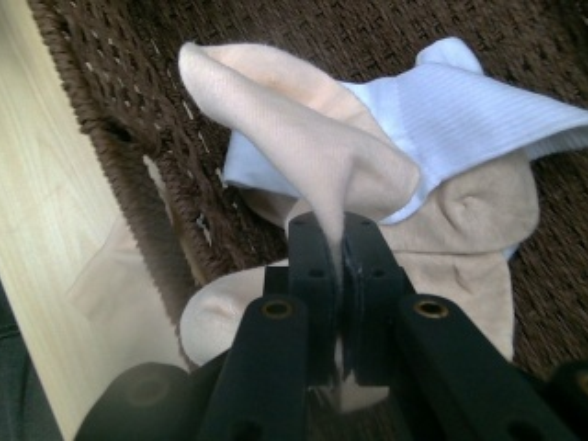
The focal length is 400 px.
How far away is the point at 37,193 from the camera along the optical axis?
0.289 metres

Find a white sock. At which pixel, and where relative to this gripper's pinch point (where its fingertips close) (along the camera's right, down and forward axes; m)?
(473, 111), offset (0.084, -0.063, 0.094)

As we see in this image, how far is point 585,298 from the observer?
22.3 centimetres

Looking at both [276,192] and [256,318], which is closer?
[256,318]

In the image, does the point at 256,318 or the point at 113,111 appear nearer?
the point at 256,318

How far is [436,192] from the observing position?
0.215m

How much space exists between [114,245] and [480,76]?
0.819 ft

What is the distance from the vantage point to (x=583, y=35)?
23.5 cm

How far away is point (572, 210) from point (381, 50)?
14.8 centimetres

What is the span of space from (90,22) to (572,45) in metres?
0.269

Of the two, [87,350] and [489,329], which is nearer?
[489,329]

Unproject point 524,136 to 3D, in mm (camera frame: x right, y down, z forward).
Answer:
(112, -41, 193)

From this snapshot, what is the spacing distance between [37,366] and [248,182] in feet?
0.669

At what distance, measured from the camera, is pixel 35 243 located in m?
0.285

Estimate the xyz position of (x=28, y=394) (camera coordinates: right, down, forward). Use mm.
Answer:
(-243, 159, 363)

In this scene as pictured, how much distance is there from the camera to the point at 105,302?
272 millimetres

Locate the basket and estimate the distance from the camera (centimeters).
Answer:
(166,135), 21.1 centimeters

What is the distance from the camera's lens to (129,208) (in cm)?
15.4

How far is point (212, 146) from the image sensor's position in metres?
0.265
